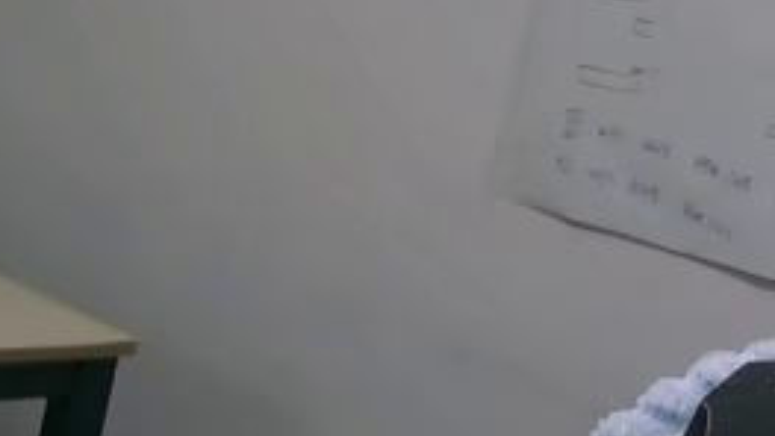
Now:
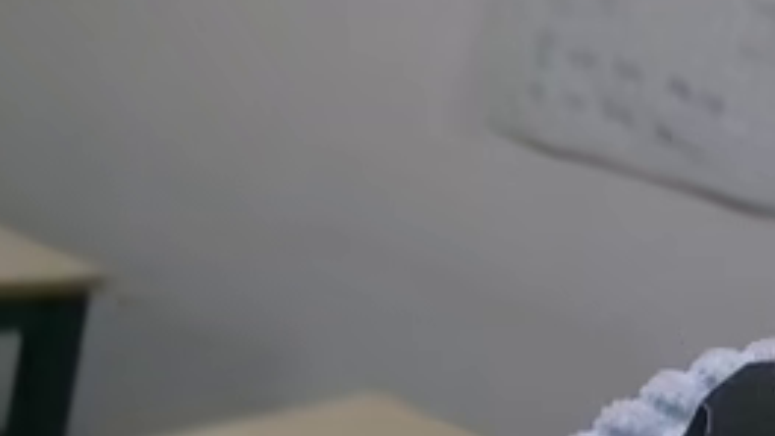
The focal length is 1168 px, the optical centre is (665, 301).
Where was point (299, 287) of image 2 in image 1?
[323, 354]
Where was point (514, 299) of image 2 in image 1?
[537, 371]
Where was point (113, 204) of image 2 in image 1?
[141, 268]
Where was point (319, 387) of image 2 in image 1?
out of view
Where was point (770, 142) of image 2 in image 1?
out of view
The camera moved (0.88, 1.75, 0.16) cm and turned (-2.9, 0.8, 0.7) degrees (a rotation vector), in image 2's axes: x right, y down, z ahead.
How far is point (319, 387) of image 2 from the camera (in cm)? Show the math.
Same point in image 1: out of view, so can't triangulate
Depth by eye ≈ 142.9 cm
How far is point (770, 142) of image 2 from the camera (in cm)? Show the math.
Same point in image 1: out of view, so can't triangulate
Depth by eye ≈ 114.1 cm
